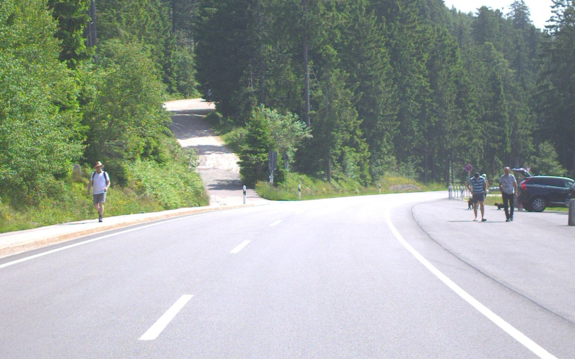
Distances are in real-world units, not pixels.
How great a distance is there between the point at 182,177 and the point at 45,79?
28.6 metres

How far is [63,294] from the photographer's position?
15289 millimetres

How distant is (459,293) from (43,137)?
22.7 m

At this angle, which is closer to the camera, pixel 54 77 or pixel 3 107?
pixel 3 107

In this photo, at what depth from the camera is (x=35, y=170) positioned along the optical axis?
37290 millimetres

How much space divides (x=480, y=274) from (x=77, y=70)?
3184 centimetres

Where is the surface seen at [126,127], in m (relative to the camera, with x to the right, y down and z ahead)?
(-6.84, -2.20, 53.48)

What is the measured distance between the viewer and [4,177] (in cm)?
3443

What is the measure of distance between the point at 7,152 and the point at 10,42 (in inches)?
124

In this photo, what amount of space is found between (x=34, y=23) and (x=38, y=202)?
594 cm

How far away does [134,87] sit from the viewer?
5417cm

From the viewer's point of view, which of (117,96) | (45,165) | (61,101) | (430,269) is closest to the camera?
(430,269)

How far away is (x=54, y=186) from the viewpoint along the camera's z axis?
40.5 m

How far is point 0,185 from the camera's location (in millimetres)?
34729

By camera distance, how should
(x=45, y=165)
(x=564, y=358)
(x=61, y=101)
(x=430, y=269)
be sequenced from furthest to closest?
(x=61, y=101) → (x=45, y=165) → (x=430, y=269) → (x=564, y=358)

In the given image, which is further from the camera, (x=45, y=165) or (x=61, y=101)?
(x=61, y=101)

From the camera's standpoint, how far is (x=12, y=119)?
111ft

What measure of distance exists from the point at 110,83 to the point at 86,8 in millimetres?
3892

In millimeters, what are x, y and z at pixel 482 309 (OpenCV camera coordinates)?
(2196, 1457, 14186)

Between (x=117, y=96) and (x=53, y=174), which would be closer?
(x=53, y=174)

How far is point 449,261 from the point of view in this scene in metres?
21.8

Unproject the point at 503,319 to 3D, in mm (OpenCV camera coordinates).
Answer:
(2282, 1472, 13346)

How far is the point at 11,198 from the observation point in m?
35.9
